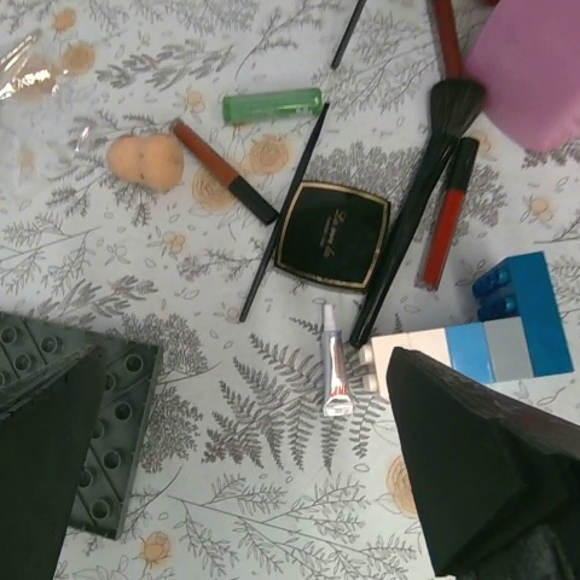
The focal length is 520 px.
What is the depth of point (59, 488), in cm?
11.7
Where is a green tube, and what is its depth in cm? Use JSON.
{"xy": [264, 105], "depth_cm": 35.8}
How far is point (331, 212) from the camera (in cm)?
33.5
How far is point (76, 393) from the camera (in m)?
0.13
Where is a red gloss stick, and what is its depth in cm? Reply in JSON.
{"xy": [459, 174], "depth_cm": 33.4}
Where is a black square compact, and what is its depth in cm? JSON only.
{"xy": [338, 216], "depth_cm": 33.4}
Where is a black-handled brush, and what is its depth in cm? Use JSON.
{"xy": [459, 93], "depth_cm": 33.6}
